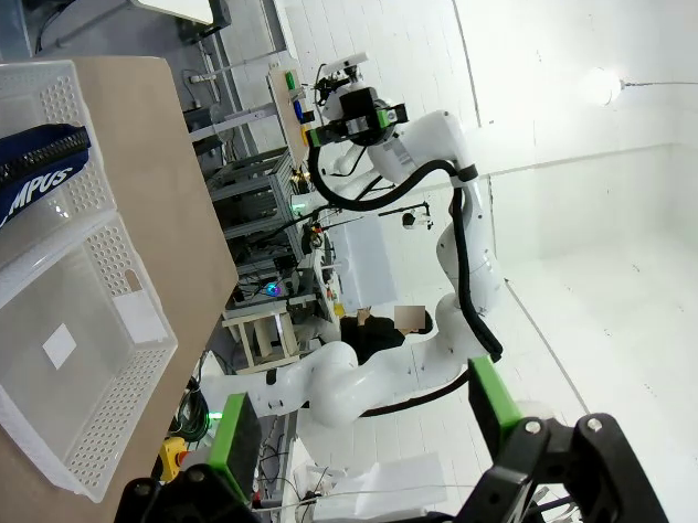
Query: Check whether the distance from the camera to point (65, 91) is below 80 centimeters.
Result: Yes
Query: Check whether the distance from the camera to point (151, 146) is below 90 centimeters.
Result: Yes
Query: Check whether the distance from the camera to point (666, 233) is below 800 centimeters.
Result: Yes
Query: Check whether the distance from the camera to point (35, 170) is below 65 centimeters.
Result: Yes
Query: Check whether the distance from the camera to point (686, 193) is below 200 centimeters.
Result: No
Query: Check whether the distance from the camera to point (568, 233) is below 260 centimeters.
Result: No
